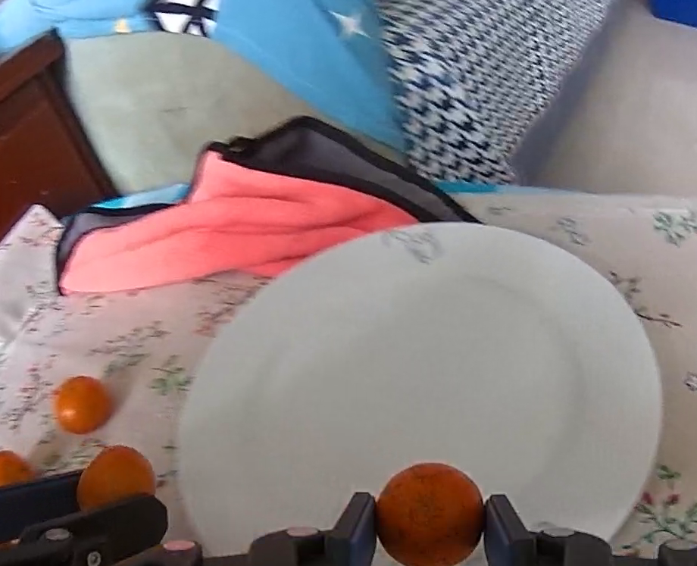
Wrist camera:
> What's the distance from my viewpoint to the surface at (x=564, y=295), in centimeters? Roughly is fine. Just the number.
24
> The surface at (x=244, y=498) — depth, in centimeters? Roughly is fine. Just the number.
21
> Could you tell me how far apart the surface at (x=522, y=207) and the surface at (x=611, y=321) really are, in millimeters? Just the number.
115
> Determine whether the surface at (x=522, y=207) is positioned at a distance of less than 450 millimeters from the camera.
Yes.
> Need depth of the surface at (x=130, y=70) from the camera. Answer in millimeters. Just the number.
432
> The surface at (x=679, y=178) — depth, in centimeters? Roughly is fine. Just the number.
80
